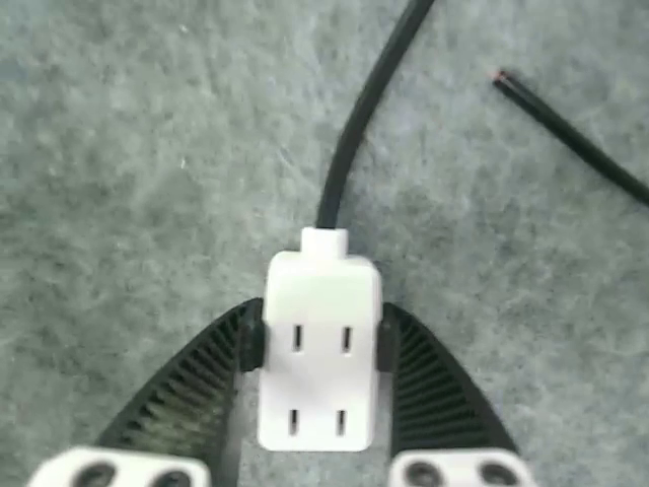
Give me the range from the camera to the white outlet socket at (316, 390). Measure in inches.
4.6 inches
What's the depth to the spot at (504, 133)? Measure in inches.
4.6 inches
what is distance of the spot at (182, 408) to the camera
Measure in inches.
3.4 inches
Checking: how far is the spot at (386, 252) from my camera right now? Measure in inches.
4.9 inches
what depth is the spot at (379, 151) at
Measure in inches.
4.7 inches
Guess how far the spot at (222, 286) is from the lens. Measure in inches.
5.2 inches
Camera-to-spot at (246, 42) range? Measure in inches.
4.5 inches
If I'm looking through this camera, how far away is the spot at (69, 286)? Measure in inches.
5.3 inches
